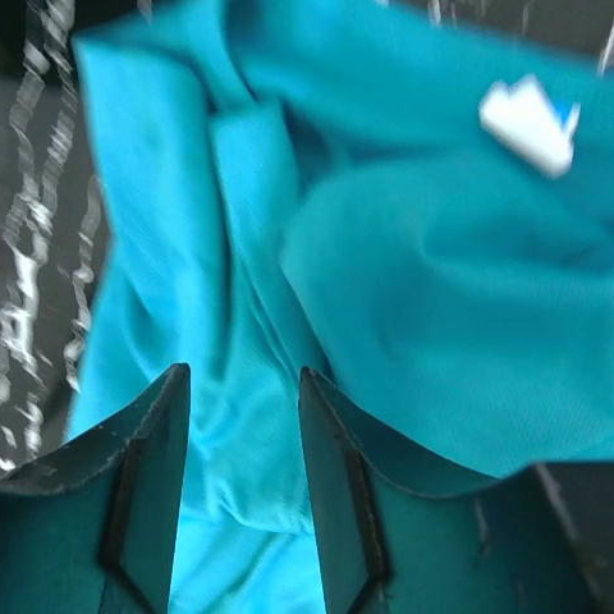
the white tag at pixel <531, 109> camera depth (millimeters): 137
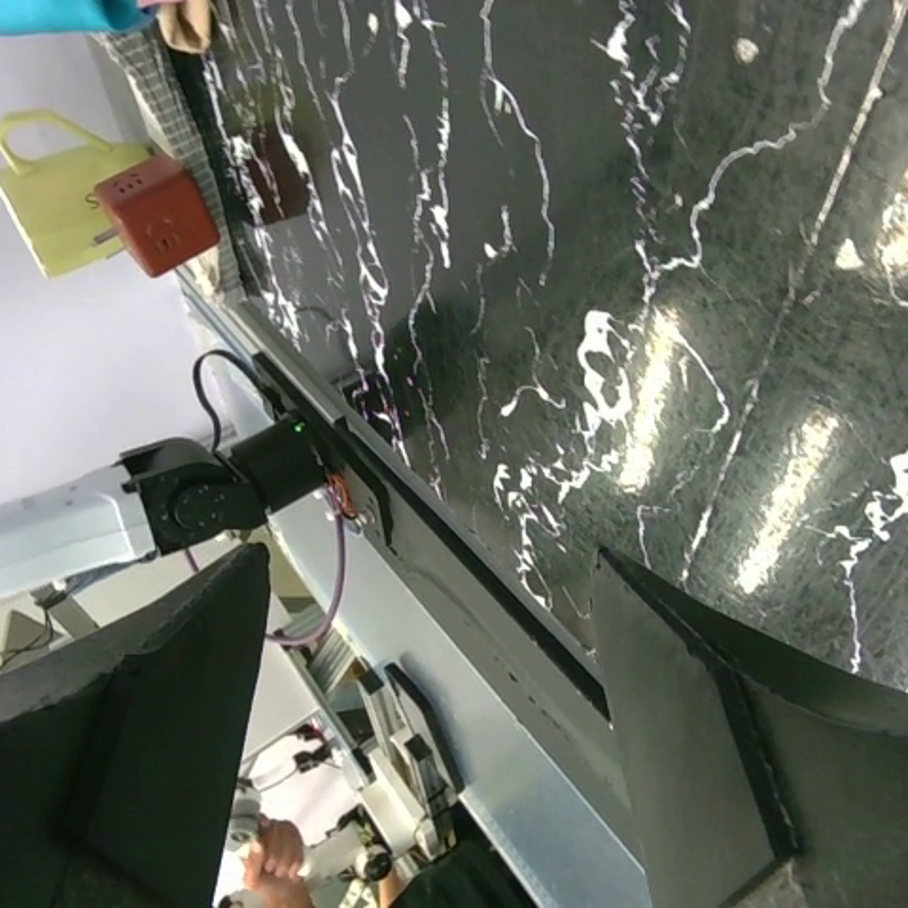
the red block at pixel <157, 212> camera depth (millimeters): 488
